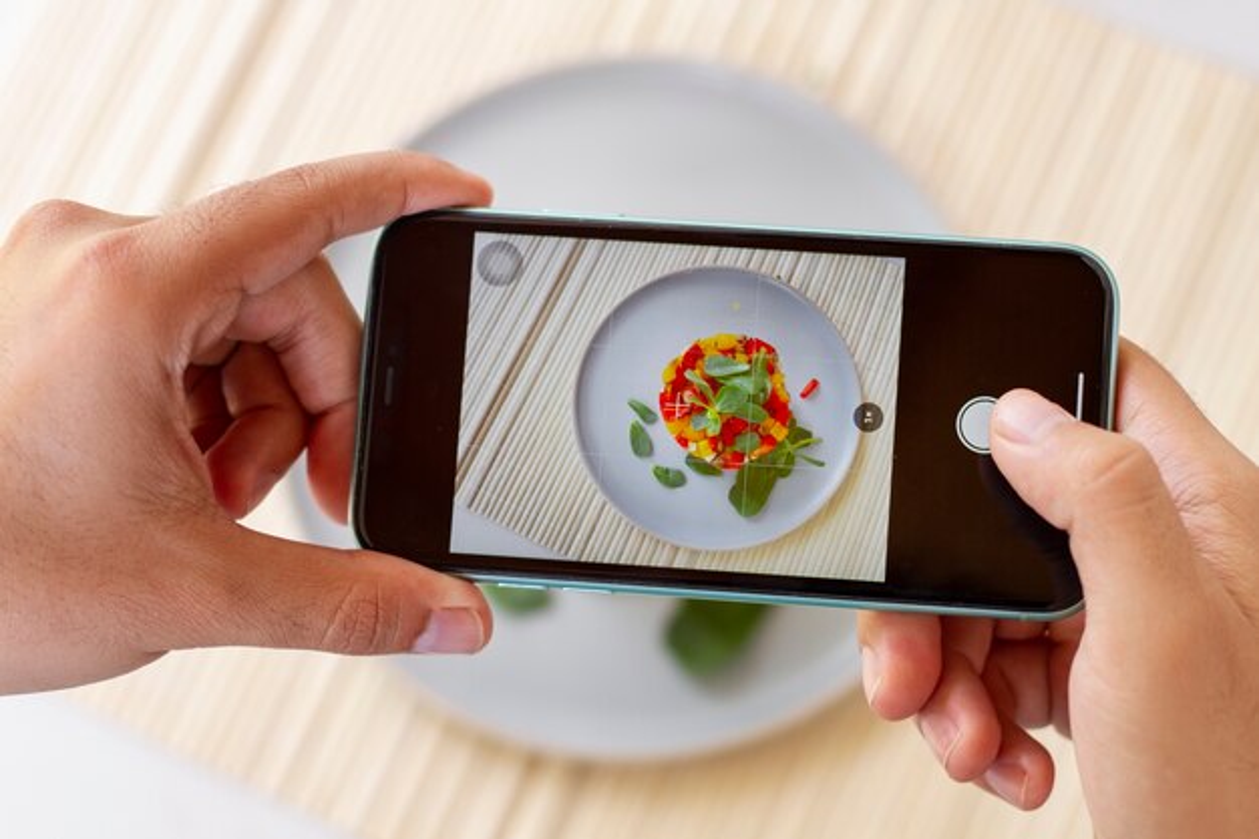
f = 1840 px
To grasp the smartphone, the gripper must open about 0.074 m.
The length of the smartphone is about 0.149 m.
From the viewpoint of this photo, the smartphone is 0.367 m away.
